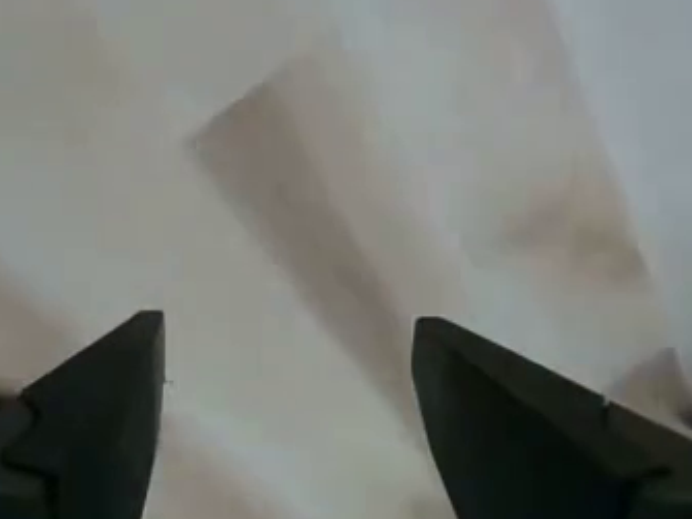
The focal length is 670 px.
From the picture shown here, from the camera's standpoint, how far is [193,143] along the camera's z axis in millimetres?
151

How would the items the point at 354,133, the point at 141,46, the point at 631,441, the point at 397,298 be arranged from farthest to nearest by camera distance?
the point at 397,298 → the point at 354,133 → the point at 141,46 → the point at 631,441

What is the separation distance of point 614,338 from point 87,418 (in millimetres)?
205

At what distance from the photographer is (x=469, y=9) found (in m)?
0.158

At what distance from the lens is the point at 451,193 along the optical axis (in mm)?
184

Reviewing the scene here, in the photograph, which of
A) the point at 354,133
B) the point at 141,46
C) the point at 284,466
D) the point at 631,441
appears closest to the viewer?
the point at 631,441

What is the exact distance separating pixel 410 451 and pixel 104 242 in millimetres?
131

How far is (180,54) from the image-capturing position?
0.457ft

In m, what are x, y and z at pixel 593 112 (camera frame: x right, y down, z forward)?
(0.063, -0.038, 0.185)

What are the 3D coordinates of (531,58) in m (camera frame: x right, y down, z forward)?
(0.044, -0.049, 0.170)

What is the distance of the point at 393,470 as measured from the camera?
0.242 m

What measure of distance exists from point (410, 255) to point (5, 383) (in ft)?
0.374

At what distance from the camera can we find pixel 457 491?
9.6cm

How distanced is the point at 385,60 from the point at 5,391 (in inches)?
5.07

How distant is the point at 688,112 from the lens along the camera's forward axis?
0.201m

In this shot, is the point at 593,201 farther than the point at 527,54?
Yes

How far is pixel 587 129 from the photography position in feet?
0.615

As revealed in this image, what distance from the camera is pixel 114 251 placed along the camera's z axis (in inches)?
6.22

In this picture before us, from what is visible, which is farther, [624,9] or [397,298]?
[397,298]

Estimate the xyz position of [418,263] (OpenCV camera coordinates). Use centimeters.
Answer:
(1.9, 0.1, 19.2)

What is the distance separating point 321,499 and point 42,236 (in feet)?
0.455

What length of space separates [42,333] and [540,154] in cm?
13.8

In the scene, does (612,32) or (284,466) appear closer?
(612,32)
